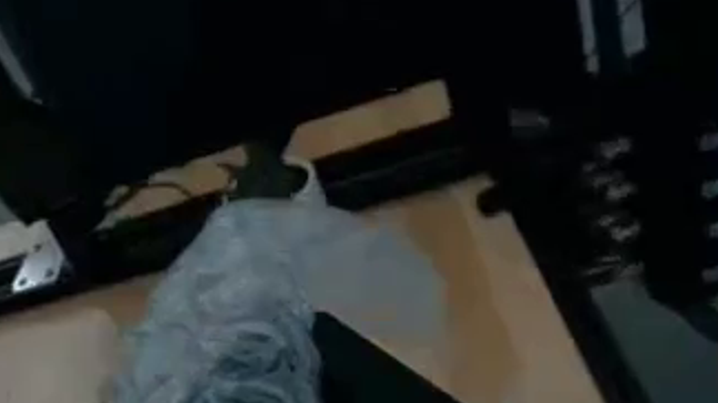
Check: the point at 466,198 nearer than 30 centimeters to camera? Answer yes or no.
Answer:
No
How much distance separates the camera from the point at 424,399, in centimeters? Leave out the unit.
Answer:
7.6
Would you say the point at 415,164 lies more than 30 centimeters from where the camera is? Answer yes or no.
Answer:
Yes
What's the camera depth reading for the point at 18,131, in centimeters? Leave out the unit.
Answer:
53.3
